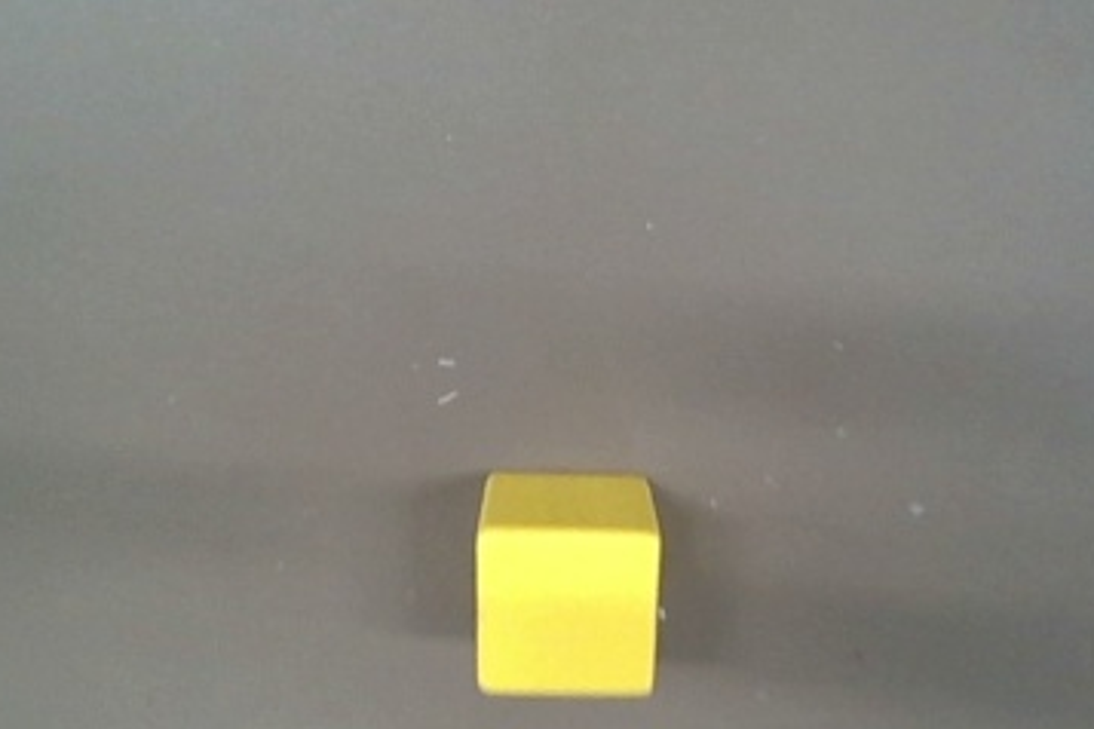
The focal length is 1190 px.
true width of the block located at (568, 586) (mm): 50
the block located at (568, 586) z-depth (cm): 32.2
